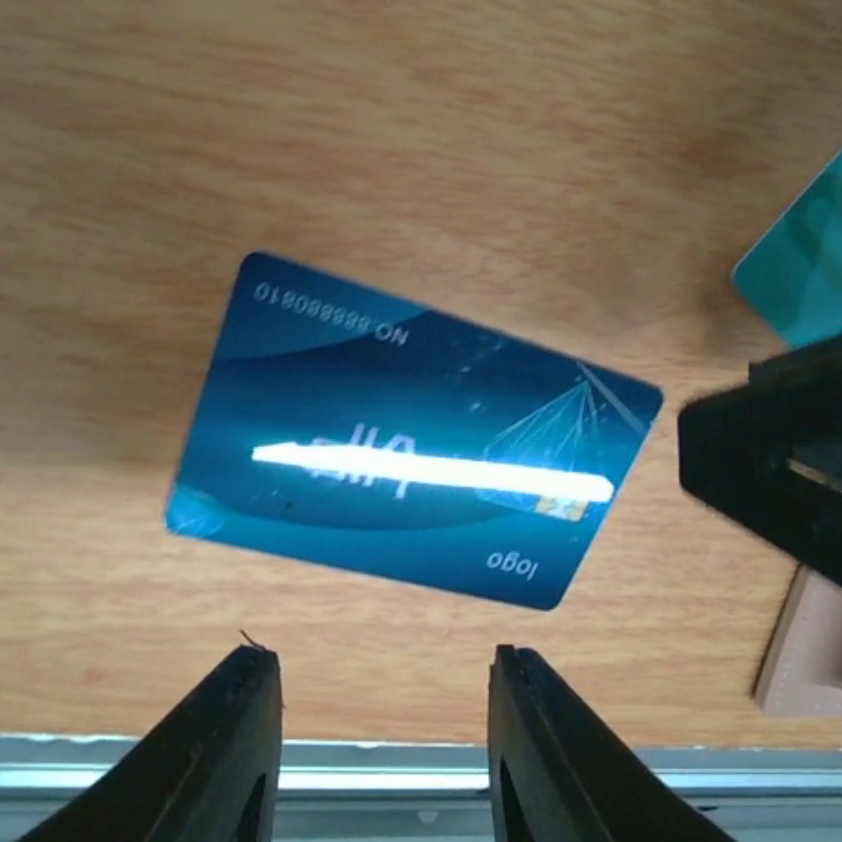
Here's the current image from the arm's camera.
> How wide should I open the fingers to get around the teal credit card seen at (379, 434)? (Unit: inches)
2.1 inches
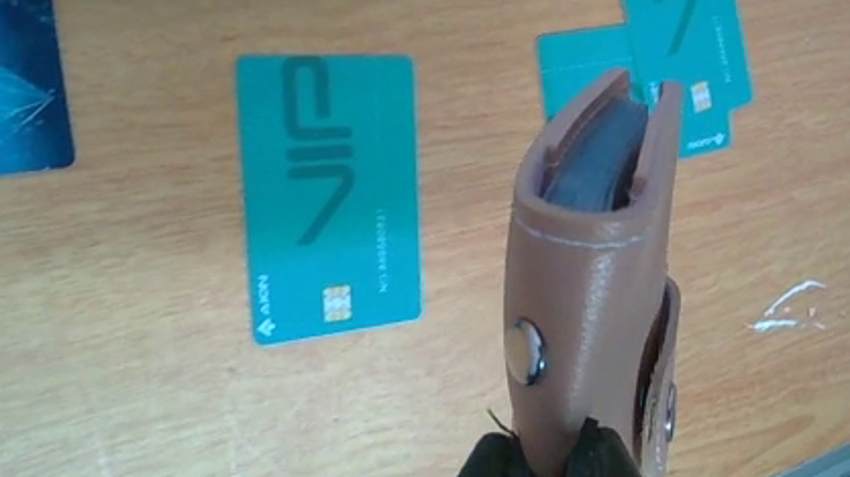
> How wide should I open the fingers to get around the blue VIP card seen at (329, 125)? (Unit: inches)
2.0 inches
